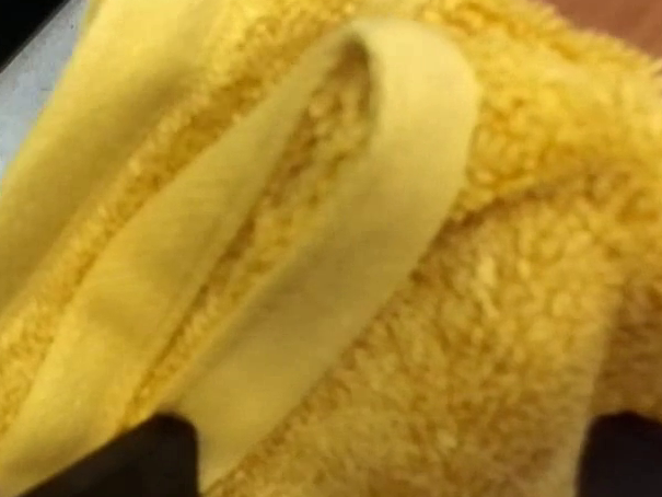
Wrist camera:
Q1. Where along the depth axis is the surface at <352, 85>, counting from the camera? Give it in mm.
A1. 121

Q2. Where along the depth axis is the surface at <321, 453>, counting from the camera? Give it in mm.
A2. 133

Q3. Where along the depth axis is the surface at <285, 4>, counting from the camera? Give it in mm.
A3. 126

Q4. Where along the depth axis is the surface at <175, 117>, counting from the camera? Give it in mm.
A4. 128

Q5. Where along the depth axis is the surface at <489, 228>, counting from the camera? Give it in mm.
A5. 128

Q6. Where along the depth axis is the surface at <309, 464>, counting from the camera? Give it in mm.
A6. 134

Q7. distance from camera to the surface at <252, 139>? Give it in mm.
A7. 123

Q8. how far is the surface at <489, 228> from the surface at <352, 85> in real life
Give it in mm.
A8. 30

